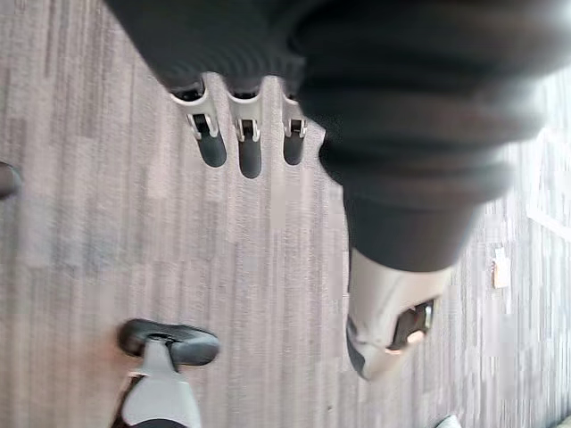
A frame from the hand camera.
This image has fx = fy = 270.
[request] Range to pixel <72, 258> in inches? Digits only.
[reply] 19.8
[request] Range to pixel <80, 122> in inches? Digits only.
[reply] 20.2
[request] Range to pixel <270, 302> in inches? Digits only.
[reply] 26.2
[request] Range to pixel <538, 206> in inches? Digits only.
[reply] 56.4
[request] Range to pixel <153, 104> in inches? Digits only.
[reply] 22.2
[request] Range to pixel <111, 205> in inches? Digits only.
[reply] 20.8
